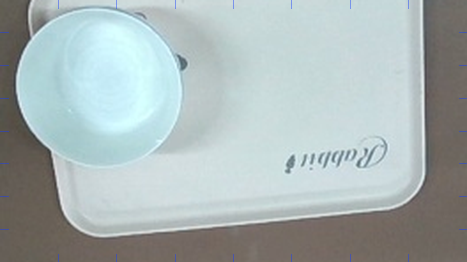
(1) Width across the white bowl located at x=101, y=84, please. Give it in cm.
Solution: I'd put it at 12.1 cm.
